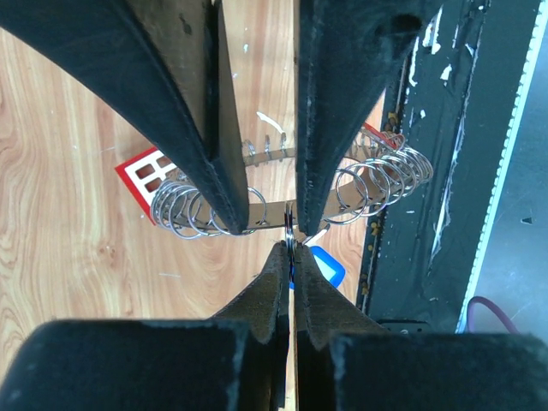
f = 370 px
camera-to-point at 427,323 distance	44.4 cm
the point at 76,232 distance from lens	38.8 cm
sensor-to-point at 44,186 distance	37.2 cm
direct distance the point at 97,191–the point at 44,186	4.9 cm
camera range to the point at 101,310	41.7 cm
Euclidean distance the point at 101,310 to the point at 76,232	9.4 cm
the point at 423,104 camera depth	36.7 cm
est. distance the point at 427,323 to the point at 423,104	26.2 cm
